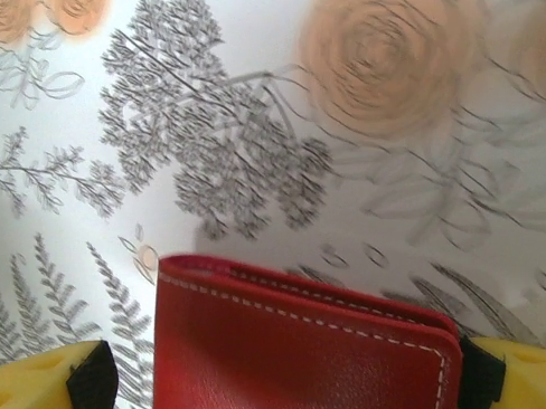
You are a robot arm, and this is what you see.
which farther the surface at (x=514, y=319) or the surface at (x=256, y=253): the surface at (x=256, y=253)
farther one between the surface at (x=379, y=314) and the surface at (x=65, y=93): the surface at (x=65, y=93)
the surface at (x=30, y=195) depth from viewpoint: 164 mm
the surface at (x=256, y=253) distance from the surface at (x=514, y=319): 62 mm
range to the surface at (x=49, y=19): 150 mm
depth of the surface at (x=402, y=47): 93 mm
